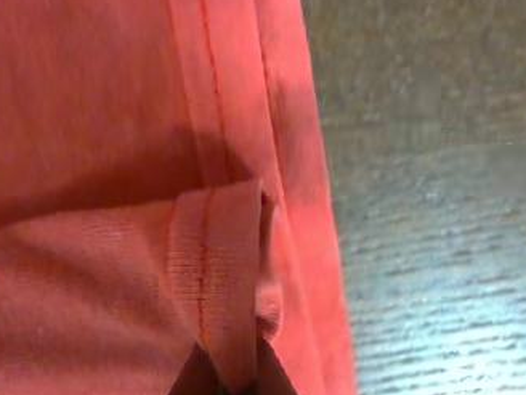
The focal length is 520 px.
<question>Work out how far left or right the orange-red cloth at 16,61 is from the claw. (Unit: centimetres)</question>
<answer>Around 4 centimetres left.</answer>
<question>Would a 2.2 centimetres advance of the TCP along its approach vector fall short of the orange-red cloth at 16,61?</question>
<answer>yes</answer>
